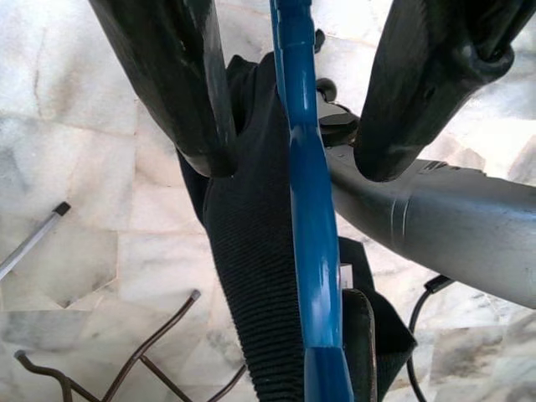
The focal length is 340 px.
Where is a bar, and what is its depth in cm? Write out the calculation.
Pixel: (305, 208)
Edge pixels: (291, 202), (332, 199)
Span in pixels = sqrt((332 - 291)^2 + (202 - 199)^2) = 41 px
Actual span: about 1.1 cm
Depth = focal length * actual span / span in pixels = 340 * 1.1 / 41 = 9.1 cm
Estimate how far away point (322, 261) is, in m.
0.089
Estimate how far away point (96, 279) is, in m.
0.920
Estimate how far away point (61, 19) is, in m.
0.629
